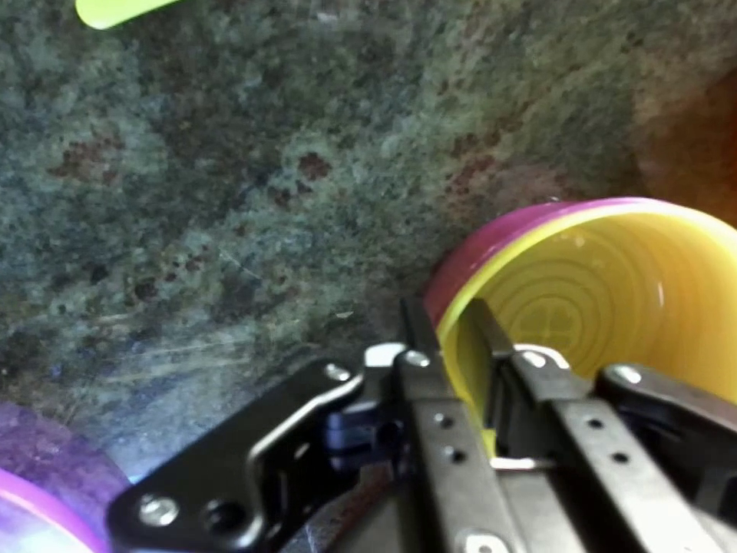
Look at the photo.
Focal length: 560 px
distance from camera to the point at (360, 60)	7.4in.
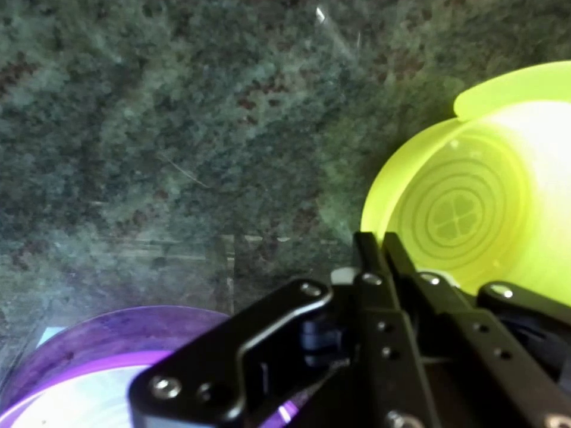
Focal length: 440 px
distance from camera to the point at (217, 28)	6.7in.
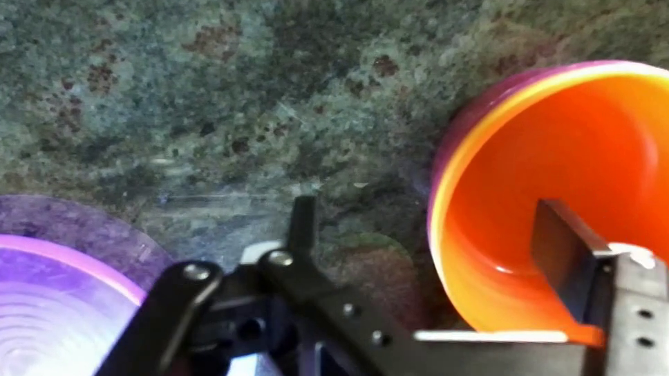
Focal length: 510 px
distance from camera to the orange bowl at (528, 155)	9.1in.
